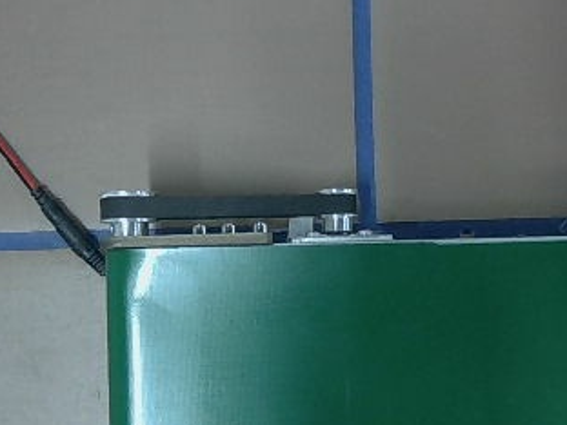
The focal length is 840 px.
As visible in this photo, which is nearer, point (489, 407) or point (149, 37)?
point (489, 407)

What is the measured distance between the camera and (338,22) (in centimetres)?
46.7

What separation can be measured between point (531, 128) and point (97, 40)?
0.797ft

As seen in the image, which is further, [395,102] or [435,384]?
[395,102]

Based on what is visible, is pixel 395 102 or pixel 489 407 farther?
pixel 395 102

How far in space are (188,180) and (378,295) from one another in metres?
0.136

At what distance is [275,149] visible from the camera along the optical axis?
464mm

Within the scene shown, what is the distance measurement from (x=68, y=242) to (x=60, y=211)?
0.018m

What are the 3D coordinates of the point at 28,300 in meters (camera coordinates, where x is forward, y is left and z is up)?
(0.464, 0.141, -0.049)

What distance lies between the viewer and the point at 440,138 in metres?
0.461

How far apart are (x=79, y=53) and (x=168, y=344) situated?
180 mm

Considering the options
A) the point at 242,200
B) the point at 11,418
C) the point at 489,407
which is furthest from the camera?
the point at 11,418

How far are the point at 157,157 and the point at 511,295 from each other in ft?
0.669

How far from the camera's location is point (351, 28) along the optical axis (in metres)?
0.466

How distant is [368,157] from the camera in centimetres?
46.2

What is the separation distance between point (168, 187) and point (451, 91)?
0.537 ft

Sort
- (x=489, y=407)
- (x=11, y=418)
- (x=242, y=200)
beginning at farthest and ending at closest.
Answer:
1. (x=11, y=418)
2. (x=242, y=200)
3. (x=489, y=407)

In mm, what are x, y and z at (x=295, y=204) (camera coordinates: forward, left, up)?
(414, -6, 4)

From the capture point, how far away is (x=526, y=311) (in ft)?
1.261

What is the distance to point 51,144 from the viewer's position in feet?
1.537

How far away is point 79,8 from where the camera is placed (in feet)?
1.548

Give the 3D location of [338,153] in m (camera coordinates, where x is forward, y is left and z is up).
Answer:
(0.463, -0.030, 0.032)

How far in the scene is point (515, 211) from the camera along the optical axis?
0.458 meters
